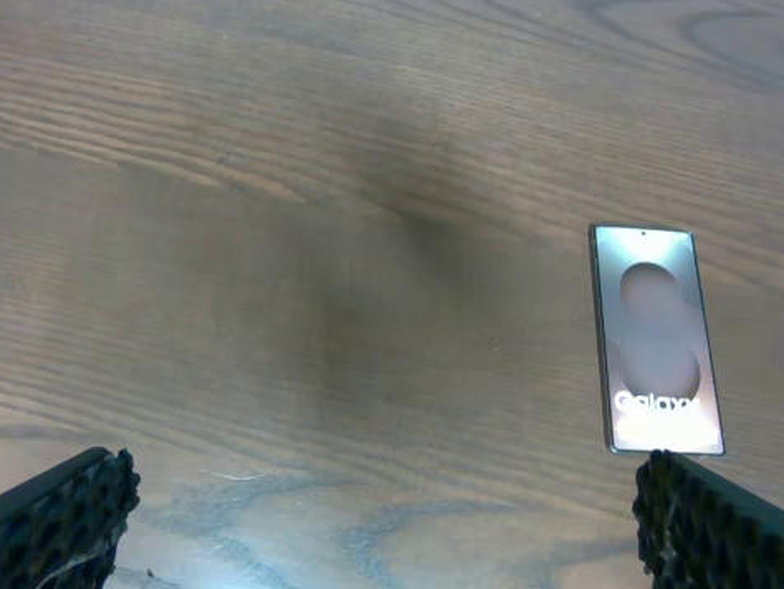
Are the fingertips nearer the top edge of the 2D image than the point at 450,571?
yes
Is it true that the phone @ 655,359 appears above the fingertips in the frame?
yes
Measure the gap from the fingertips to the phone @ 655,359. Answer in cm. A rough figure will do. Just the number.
34
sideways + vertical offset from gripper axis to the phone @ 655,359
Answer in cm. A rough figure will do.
19 right, 13 down
